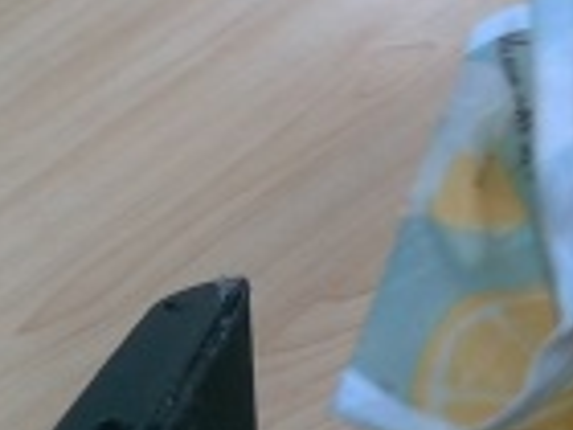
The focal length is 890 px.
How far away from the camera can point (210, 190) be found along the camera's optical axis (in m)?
0.285

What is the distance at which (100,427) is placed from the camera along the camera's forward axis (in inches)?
2.91

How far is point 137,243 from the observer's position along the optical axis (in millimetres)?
280

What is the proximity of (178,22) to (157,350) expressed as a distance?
257 mm

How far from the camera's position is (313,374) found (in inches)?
9.50

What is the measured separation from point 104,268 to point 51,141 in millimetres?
57

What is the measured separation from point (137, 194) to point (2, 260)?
4.6cm

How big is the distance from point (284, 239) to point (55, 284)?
7.1cm

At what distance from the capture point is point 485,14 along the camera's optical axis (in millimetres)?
301

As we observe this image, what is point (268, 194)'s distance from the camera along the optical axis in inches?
10.98

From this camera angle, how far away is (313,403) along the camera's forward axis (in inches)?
9.32

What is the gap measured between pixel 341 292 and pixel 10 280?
0.103 meters

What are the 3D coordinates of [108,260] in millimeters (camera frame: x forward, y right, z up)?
(279, -53, -14)

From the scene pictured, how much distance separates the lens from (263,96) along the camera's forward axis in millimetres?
301

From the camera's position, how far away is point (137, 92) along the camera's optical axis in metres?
0.315

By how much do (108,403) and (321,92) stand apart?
228 mm

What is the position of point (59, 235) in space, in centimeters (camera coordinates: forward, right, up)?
(28.8, -7.0, -0.7)

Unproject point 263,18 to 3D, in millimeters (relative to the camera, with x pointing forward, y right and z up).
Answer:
(321, -7, 68)
